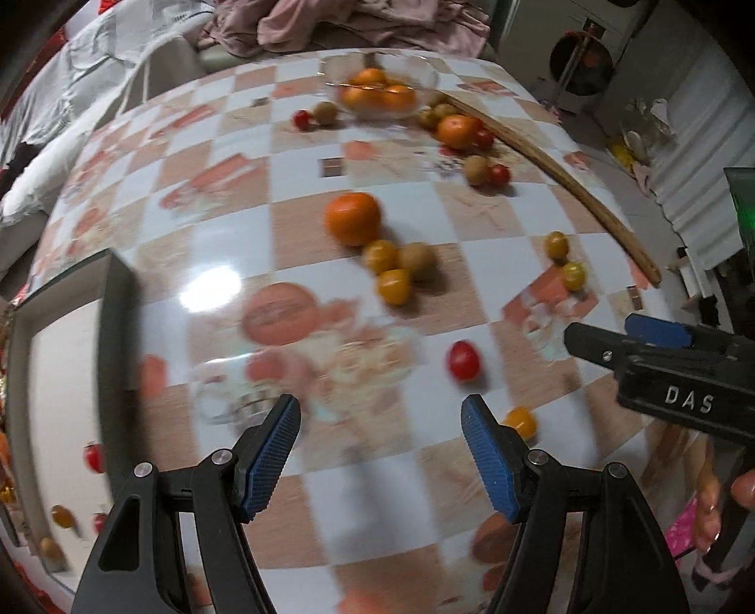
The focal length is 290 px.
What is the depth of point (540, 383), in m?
0.172
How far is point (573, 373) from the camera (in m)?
0.176
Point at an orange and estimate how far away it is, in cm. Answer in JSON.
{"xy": [353, 218], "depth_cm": 16.6}
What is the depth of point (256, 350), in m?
0.165
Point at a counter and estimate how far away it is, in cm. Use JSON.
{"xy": [495, 264], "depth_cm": 19.9}
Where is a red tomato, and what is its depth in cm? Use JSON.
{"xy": [465, 360], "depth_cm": 15.4}
